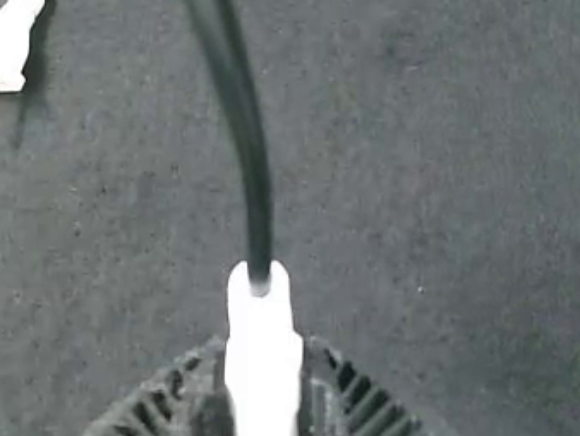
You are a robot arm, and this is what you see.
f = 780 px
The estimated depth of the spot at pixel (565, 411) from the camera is 19.6cm.
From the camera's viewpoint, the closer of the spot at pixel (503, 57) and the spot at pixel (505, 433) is the spot at pixel (505, 433).
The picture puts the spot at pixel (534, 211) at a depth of 21.4cm.
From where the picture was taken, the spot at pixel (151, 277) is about 22.2cm away.
